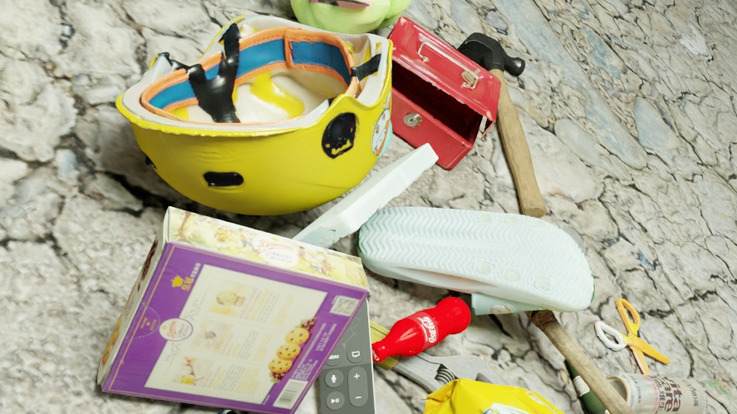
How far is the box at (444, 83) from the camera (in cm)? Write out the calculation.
Opposite edges: (388, 37), (497, 115)
Physical span across the view ~ 16.3 cm
Span in the image = sqrt((497 - 388)**2 + (115 - 37)**2) = 134 px
Focal length ~ 760 px
Depth = focal length * physical span / span in the image = 760 * 16.3 / 134 = 92.4 cm
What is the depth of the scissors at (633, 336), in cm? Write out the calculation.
Opposite edges: (620, 298), (664, 364)
Physical span across the view ~ 10.0 cm
Span in the image = sqrt((664 - 620)**2 + (364 - 298)**2) = 79 px
Depth = focal length * physical span / span in the image = 760 * 10.0 / 79 = 96.2 cm
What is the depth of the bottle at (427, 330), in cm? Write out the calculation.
Opposite edges: (372, 356), (470, 308)
Physical span across the view ~ 10.0 cm
Span in the image = sqrt((470 - 372)**2 + (356 - 308)**2) = 109 px
Depth = focal length * physical span / span in the image = 760 * 10.0 / 109 = 69.7 cm
